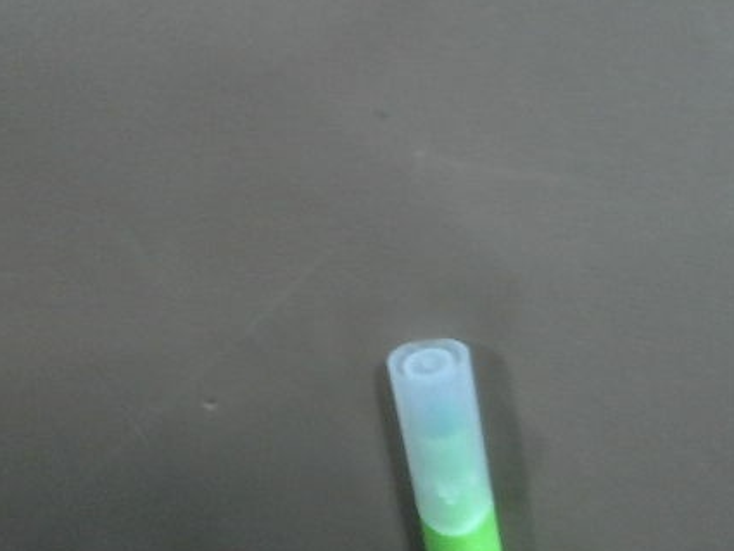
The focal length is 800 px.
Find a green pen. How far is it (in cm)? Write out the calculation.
Pixel: (430, 372)
Endpoints: (413, 485), (487, 473)
Span in the image = sqrt((487 - 413)^2 + (485 - 473)^2) = 75 px
Physical span ≈ 1.5 cm
Depth = focal length * physical span / span in the image = 800 * 1.5 / 75 = 16.0 cm
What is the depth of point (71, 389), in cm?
16.7
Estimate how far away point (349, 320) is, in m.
0.159
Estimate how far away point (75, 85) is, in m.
0.144
